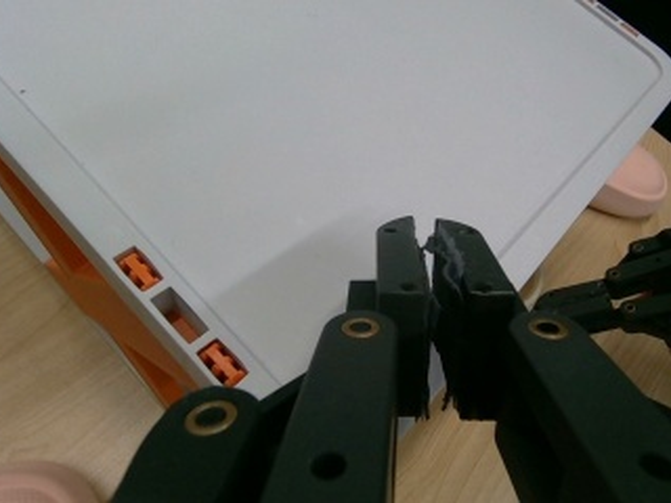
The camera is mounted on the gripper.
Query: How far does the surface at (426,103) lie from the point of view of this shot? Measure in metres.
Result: 0.146 m
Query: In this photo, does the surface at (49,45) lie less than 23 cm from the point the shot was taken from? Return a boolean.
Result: true
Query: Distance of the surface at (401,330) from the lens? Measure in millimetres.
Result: 76 mm
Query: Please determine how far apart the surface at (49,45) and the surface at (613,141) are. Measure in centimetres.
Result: 17.8 cm
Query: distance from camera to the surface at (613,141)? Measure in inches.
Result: 6.1 in
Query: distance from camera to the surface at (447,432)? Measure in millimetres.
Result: 265 mm
